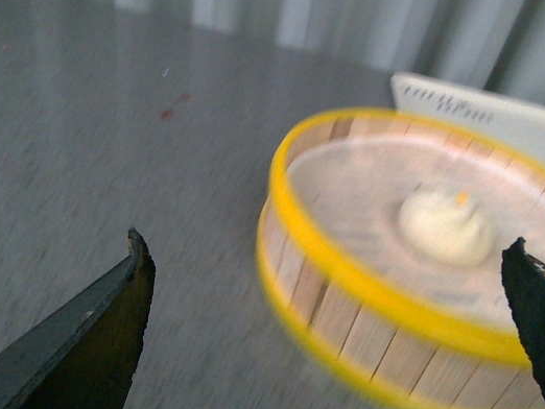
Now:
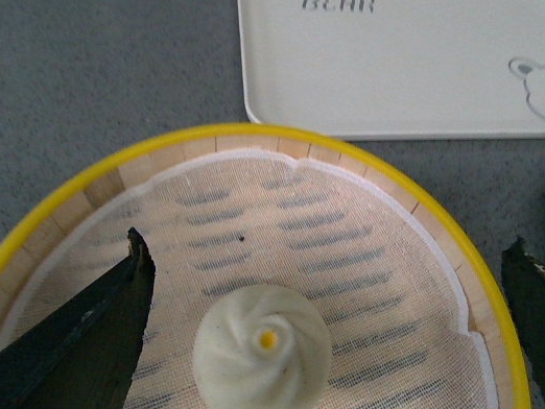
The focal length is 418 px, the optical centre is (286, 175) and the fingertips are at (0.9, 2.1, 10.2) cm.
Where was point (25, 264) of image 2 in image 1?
[293, 152]
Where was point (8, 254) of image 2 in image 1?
[289, 142]
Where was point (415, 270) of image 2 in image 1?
out of view
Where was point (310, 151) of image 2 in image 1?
[469, 146]
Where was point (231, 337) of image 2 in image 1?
[433, 198]
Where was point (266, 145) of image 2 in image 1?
[440, 137]
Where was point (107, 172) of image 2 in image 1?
[347, 117]
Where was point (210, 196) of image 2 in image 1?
[395, 163]
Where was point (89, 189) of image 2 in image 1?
[336, 123]
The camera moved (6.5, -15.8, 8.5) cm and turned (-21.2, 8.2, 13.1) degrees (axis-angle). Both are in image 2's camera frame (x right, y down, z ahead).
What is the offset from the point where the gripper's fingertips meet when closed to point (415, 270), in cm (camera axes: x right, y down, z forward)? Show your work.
In image 1: out of view, so can't triangulate
Estimated depth: about 21.7 cm
Right of the camera = (x - centre x) * depth / focal length = (415 - 286) * 21.7 / 418 = 6.7 cm
Down from the camera = (y - centre y) * depth / focal length = (270 - 175) * 21.7 / 418 = 4.9 cm
Offset = (right, down, depth) - fingertips = (6.7, 4.9, 21.7) - (0.9, 2.1, 10.2) = (5.8, 2.8, 11.5) cm
Is that point where the fingertips would close? no
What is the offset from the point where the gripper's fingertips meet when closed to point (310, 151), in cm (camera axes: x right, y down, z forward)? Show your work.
In image 1: (469, 146)
Lens distortion: small
Corrected for the turn = (469, 146) rotated by (21.2, -8.2, -13.1) degrees = (388, -53)
Shift in y = -53 - 151 = -204 px
Pixels from centre = -53 - 175 = -228 px
Depth = (focal length * move down - pixels from centre * move ahead) / shift = (418 * (-15.8) - (-228) * 8.5) / (-204) = (-6604.4 - (-1938)) / (-204) = -4666.4 / (-204) = 22.9 cm
Right of the camera = (x - centre x) * depth / focal length = (310 - 286) * 22.9 / 418 = 1.3 cm
Down from the camera = (y - centre y) * depth / focal length = (151 - 175) * 22.9 / 418 = -1.3 cm
Offset = (right, down, depth) - fingertips = (1.3, -1.3, 22.9) - (0.9, 2.1, 10.2) = (0.4, -3.4, 12.7) cm
Is that point where the fingertips would close? no
